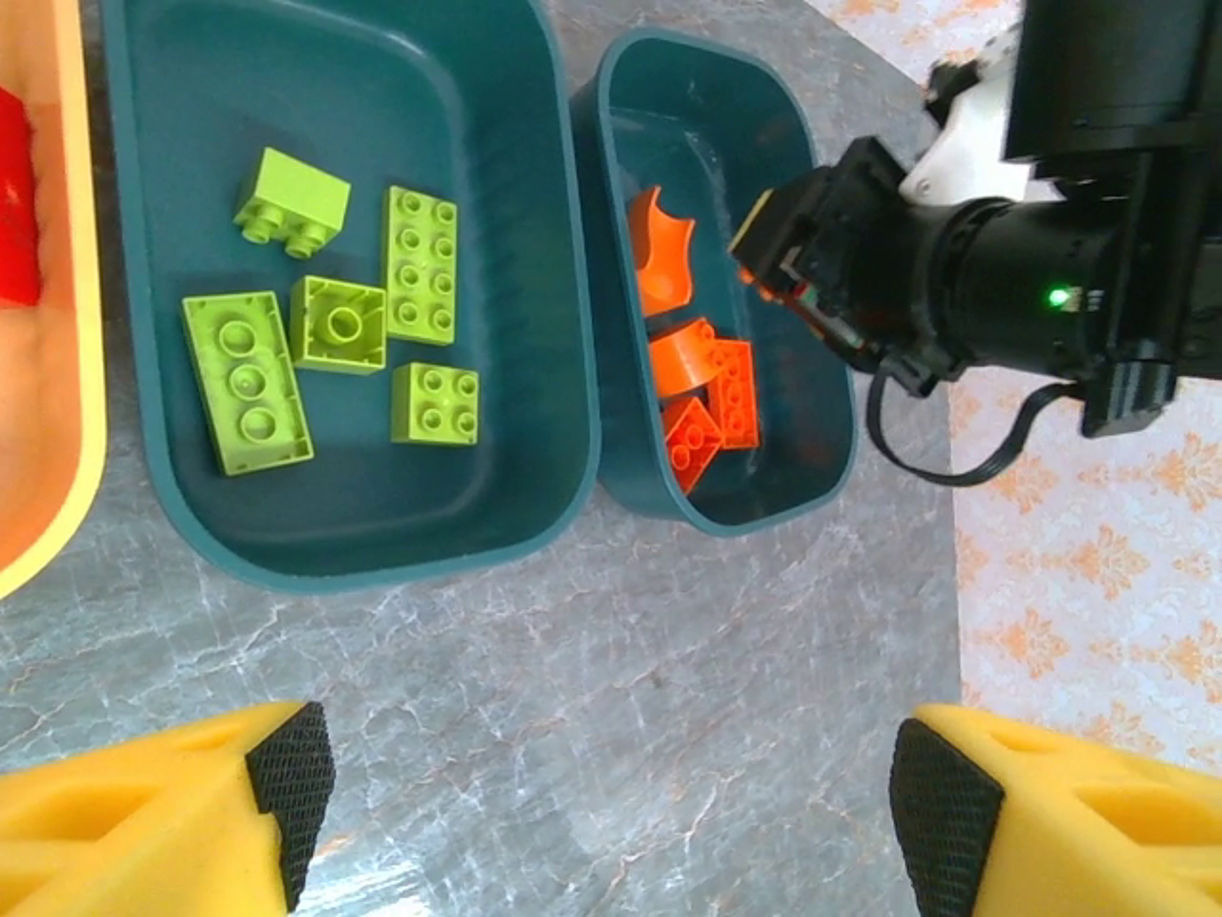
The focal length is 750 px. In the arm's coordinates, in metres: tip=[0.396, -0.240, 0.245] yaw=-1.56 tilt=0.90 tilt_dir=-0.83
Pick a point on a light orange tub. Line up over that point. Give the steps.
Light orange tub: at (52, 383)
Going straight down, the gripper lands at: (176, 613)
Error right in the picture ≈ -0.042 m
Error up in the picture ≈ 0.073 m
Picture right, in the arm's axes = (cos(yaw), sin(yaw)) = (cos(-1.56), sin(-1.56)) = (0.011, -1.000)
Picture up, in the arm's axes = (-sin(yaw), cos(yaw)) = (1.000, 0.011)
Move = error right × picture right + error up × picture up = -0.042 × (0.011, -1.000) + 0.073 × (1.000, 0.011) = (0.073, 0.043) m
Goal = tip + move = (0.396, -0.240) + (0.073, 0.043) = (0.469, -0.197) m
Length of the move = √(0.073² + 0.043²) = 0.085 m
Already lined up (within 0.02 m)? 0.085 ≥ 0.02, so no
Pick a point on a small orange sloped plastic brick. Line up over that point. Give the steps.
Small orange sloped plastic brick: at (694, 438)
Going straight down, the gripper lands at: (176, 613)
Error right in the picture ≈ 0.242 m
Error up in the picture ≈ 0.077 m
Picture right, in the arm's axes = (cos(yaw), sin(yaw)) = (cos(-1.56), sin(-1.56)) = (0.011, -1.000)
Picture up, in the arm's axes = (-sin(yaw), cos(yaw)) = (1.000, 0.011)
Move = error right × picture right + error up × picture up = 0.242 × (0.011, -1.000) + 0.077 × (1.000, 0.011) = (0.080, -0.241) m
Goal = tip + move = (0.396, -0.240) + (0.080, -0.241) = (0.476, -0.481) m
Length of the move = √(0.080² + (-0.241)²) = 0.254 m
Already lined up (within 0.02 m)? 0.254 ≥ 0.02, so no
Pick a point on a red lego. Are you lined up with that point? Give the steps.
Red lego: at (732, 390)
Going straight down, the gripper lands at: (176, 613)
Error right in the picture ≈ 0.280 m
Error up in the picture ≈ 0.108 m
Picture right, in the arm's axes = (cos(yaw), sin(yaw)) = (cos(-1.56), sin(-1.56)) = (0.011, -1.000)
Picture up, in the arm's axes = (-sin(yaw), cos(yaw)) = (1.000, 0.011)
Move = error right × picture right + error up × picture up = 0.280 × (0.011, -1.000) + 0.108 × (1.000, 0.011) = (0.111, -0.279) m
Goal = tip + move = (0.396, -0.240) + (0.111, -0.279) = (0.507, -0.519) m
Length of the move = √(0.111² + (-0.279)²) = 0.300 m
Lined up (within 0.02 m)? 0.300 ≥ 0.02, so no
